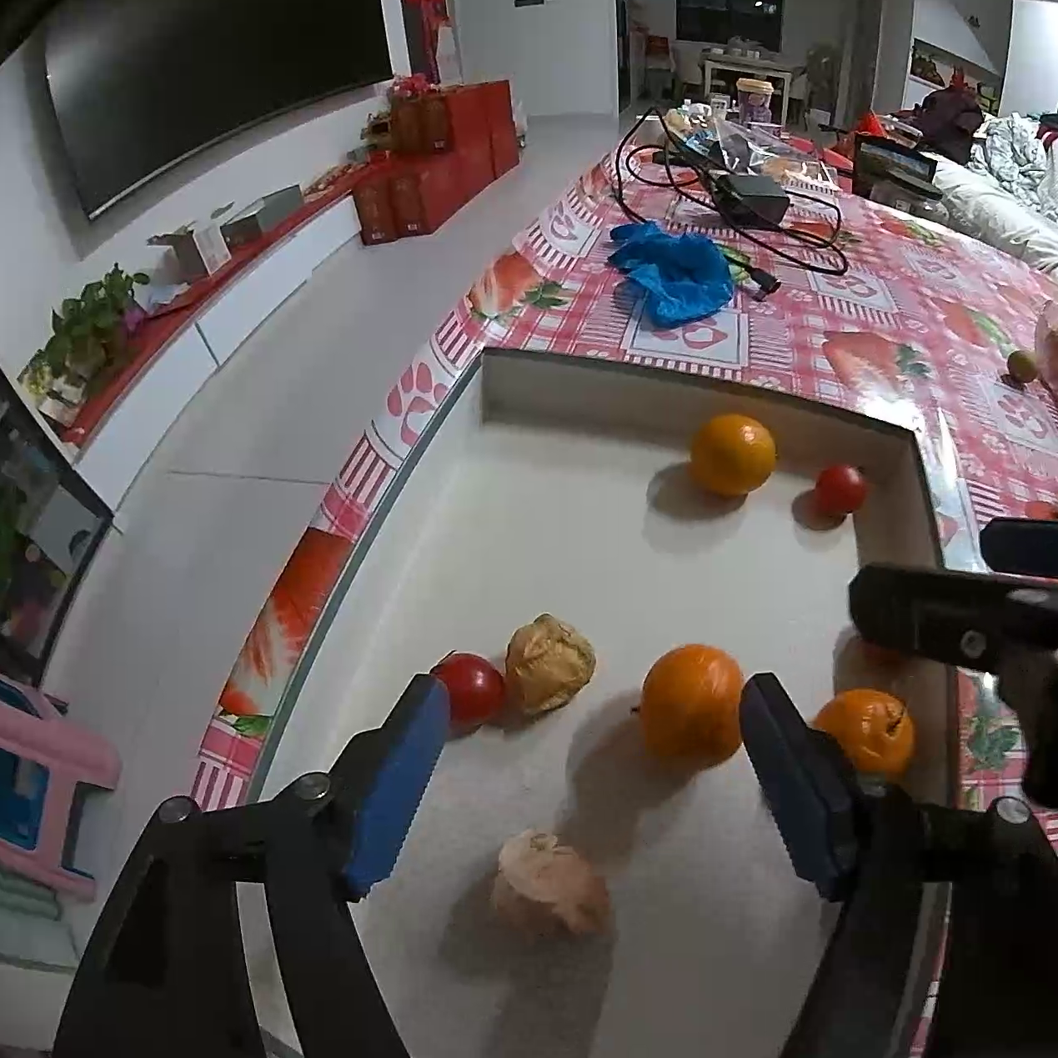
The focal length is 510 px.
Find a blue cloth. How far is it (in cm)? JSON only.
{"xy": [686, 281], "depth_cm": 31.3}
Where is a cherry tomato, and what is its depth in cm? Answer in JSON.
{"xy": [473, 680], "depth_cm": 15.1}
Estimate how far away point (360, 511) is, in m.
0.198
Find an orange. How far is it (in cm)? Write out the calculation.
Pixel: (732, 454)
Opposite edges: (732, 413), (732, 496)
Span in pixels = 496 - 413 = 83 px
True span ≈ 3.4 cm
Depth = focal length · true span / span in pixels = 510 · 3.4 / 83 = 20.9 cm
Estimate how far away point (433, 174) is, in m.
1.603
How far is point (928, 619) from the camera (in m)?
0.085
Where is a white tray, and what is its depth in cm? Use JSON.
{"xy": [552, 496], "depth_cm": 21.8}
